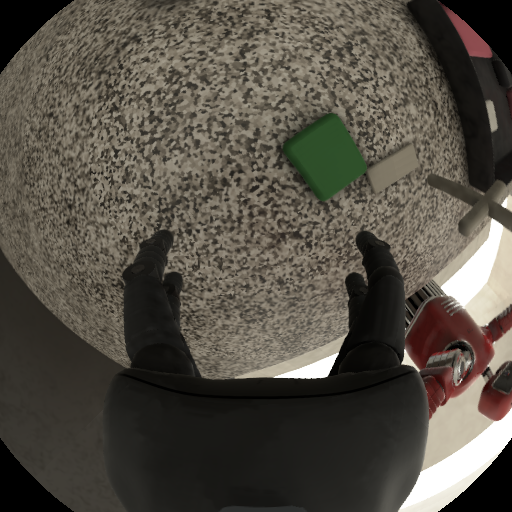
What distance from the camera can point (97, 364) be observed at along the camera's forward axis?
0.43m

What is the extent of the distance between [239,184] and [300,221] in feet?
0.27

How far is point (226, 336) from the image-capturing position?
0.33 metres

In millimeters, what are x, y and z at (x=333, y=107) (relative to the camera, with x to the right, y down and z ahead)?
(80, -153, 141)

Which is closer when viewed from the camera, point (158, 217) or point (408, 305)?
point (158, 217)

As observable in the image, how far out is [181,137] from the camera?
6.07 inches

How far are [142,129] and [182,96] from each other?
0.05m

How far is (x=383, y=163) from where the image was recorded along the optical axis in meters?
0.17

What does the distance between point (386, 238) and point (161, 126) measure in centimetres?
31.7

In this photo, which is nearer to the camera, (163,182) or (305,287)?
(163,182)

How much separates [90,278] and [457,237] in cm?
72.2

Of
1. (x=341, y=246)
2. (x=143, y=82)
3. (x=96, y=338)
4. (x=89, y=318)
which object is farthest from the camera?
(x=96, y=338)

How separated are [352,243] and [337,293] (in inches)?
3.60

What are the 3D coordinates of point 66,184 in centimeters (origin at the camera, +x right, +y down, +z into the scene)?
(-26.6, -10.0, 15.6)

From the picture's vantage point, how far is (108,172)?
6.36 inches

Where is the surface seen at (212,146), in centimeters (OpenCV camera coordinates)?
(-4.3, -10.9, 16.3)

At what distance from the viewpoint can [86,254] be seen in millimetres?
218

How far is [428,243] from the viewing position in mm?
238

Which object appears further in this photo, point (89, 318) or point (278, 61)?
point (89, 318)

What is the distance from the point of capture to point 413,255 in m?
0.25

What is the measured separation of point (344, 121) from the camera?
0.15m

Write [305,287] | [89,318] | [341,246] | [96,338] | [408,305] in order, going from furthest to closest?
[408,305], [96,338], [89,318], [305,287], [341,246]
